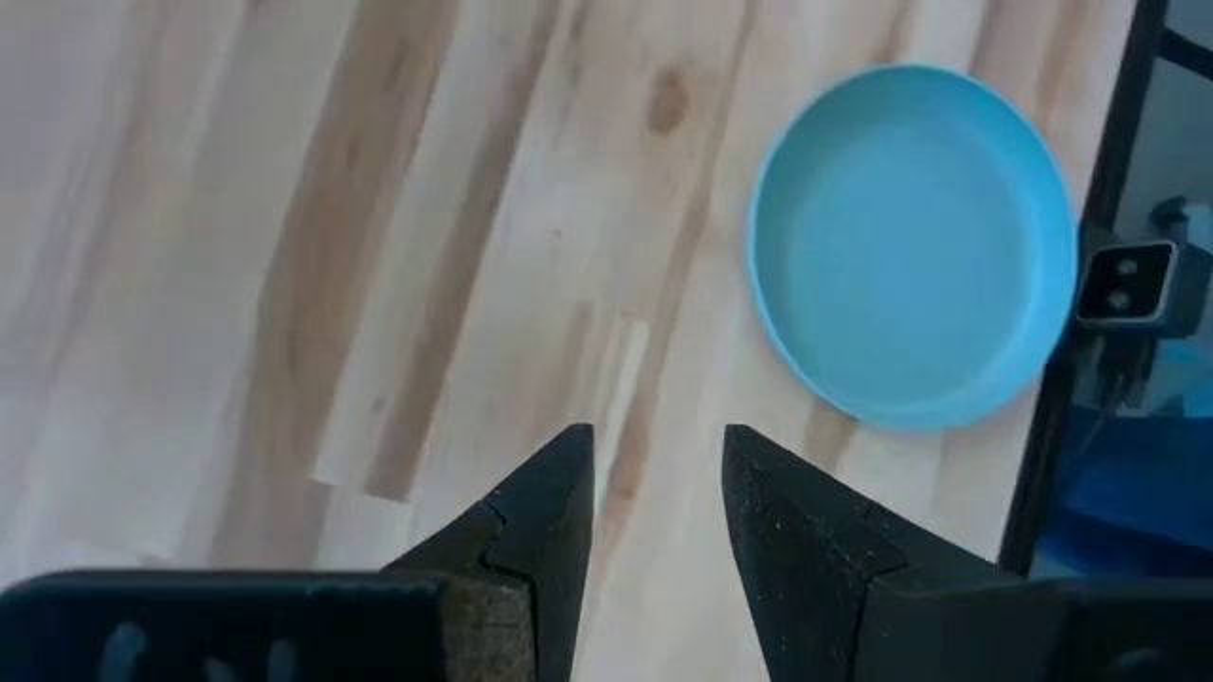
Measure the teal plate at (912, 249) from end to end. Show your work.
Physical size ~ 18.9 cm
Edges: (894, 427), (930, 67)
Apparent size = sqrt((930 - 894)**2 + (427 - 67)**2) = 362 px
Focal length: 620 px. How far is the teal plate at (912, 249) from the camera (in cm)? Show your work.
Distance from the camera = focal length * physical size / apparent size = 620 * 18.9 / 362 = 32.4 cm
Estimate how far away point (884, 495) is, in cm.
32.8
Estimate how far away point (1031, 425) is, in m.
0.34
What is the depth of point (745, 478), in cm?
9.0
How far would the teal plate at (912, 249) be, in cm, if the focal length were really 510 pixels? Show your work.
Distance from the camera = focal length * physical size / apparent size = 510 * 18.9 / 362 = 26.6 cm
